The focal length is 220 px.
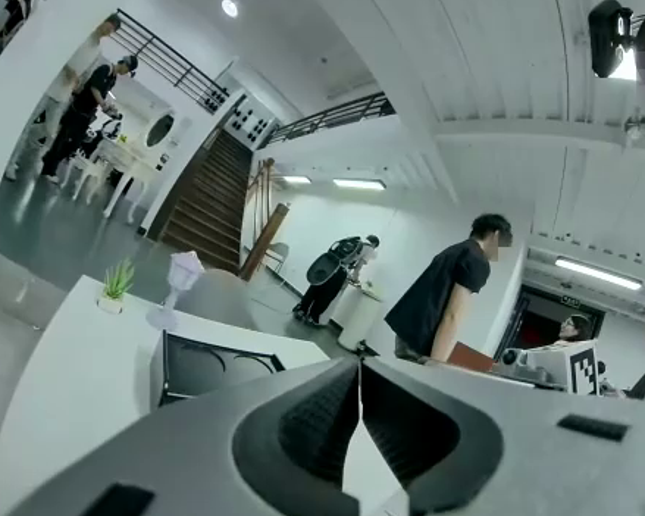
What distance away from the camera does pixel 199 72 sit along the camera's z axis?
4.054 m

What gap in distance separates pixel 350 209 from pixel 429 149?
2.027 m

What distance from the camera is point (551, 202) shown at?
164.1 centimetres

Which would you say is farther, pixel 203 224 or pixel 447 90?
pixel 203 224

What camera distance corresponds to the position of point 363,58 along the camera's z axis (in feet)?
4.400

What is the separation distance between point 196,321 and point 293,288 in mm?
3571

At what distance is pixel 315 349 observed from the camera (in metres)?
0.847

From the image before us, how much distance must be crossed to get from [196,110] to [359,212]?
14.957 feet

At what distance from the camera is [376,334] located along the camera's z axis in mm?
2664

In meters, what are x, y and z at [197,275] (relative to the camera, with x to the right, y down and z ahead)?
(-0.282, 0.040, 0.477)

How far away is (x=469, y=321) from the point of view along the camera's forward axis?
204.7 centimetres

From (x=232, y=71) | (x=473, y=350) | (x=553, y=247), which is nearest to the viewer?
(x=473, y=350)

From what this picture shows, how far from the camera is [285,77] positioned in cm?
488.8

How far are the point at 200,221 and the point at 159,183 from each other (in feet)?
2.547

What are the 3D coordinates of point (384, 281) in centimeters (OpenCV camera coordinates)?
(85.0, 33.1, 298.0)

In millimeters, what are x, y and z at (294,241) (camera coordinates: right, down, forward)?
(-577, -331, 4568)

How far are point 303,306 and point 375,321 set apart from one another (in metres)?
0.951

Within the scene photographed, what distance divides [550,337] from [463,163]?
161.01 inches

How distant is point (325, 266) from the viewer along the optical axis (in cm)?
262.5

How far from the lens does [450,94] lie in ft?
4.710

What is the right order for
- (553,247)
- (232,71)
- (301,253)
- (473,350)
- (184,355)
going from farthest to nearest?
1. (232,71)
2. (301,253)
3. (553,247)
4. (473,350)
5. (184,355)

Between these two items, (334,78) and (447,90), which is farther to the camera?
(334,78)
